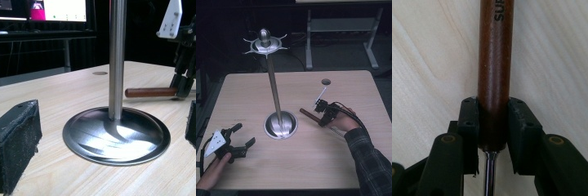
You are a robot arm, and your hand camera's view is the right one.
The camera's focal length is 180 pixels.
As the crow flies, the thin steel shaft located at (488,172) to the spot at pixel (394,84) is 8.3 centimetres.
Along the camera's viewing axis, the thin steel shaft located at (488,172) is 8.8 centimetres out.
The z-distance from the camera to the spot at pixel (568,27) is 12.3 centimetres.
